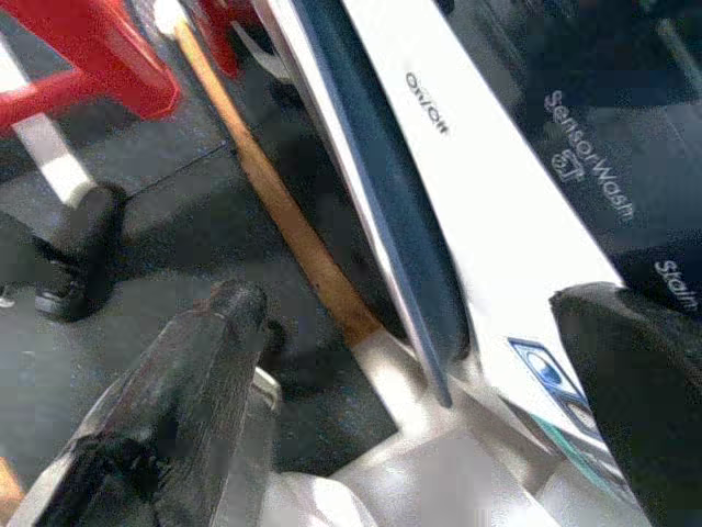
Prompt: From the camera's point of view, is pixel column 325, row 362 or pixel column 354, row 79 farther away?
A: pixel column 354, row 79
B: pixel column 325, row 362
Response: B

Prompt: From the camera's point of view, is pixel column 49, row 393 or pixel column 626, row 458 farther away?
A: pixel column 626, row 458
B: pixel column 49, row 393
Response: B

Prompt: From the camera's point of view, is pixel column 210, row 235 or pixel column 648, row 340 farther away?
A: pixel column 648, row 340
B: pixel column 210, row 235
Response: B

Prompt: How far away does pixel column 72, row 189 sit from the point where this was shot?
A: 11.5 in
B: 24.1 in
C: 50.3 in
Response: B

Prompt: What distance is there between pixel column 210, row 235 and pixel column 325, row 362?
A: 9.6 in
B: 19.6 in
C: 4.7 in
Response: A

